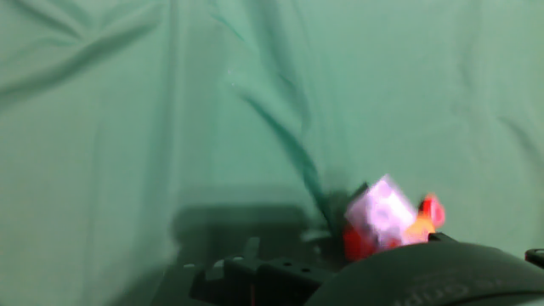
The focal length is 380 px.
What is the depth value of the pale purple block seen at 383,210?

about 27.8 cm

